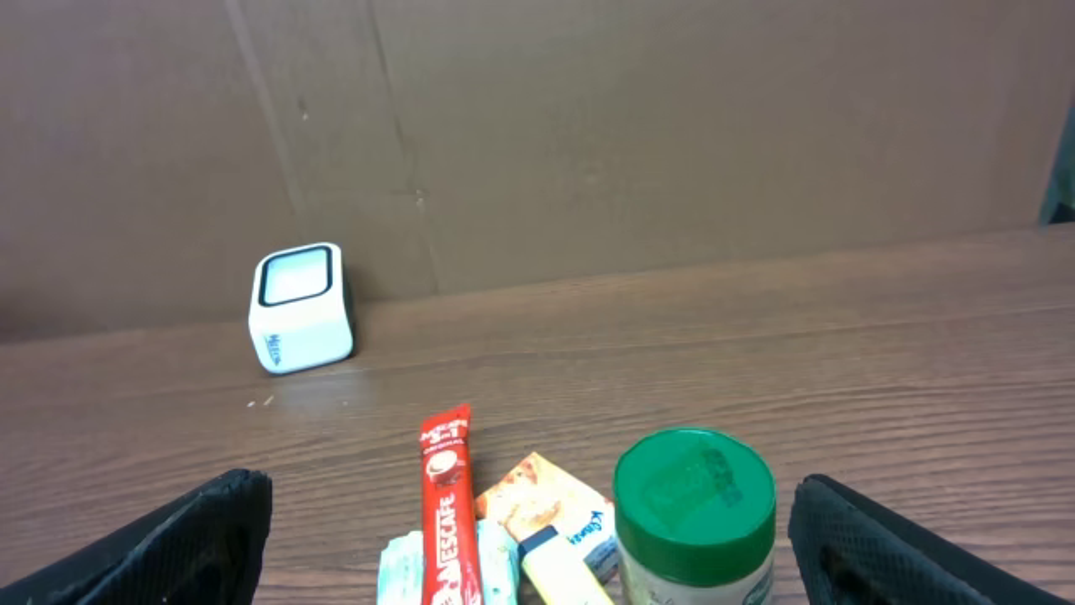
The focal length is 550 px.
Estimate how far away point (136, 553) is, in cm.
6.5
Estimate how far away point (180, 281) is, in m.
0.676
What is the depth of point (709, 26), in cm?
50.8
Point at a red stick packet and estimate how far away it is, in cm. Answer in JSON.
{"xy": [449, 526], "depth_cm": 27.0}
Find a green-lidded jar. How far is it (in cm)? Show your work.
Position in the image: (692, 481)
Opposite edges: (617, 516), (775, 516)
Apparent size = 775 - 617 = 158 px
True size ≈ 5.8 cm
Depth = focal length × true size / apparent size = 550 × 5.8 / 158 = 20.2 cm
